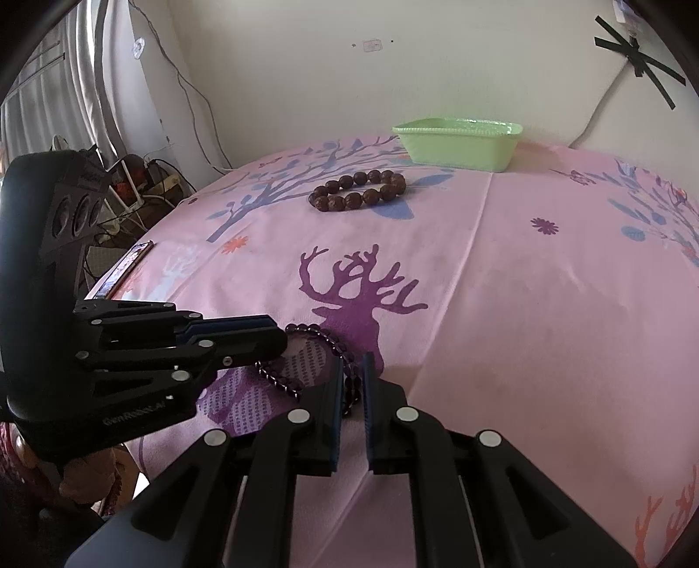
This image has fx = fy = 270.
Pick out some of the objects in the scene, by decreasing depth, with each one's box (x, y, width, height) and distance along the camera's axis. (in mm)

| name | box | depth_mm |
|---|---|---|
| brown wooden bead bracelet | [308, 170, 99, 42] | 260 |
| light green plastic basket | [393, 118, 130, 54] | 249 |

